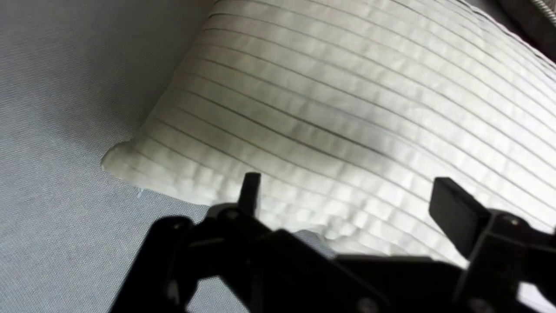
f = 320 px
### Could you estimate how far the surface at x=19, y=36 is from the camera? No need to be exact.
The depth is 31 cm.

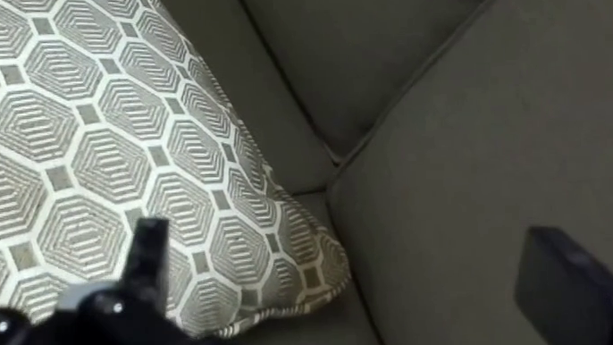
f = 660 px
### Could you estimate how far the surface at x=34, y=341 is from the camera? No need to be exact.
The depth is 11 cm.

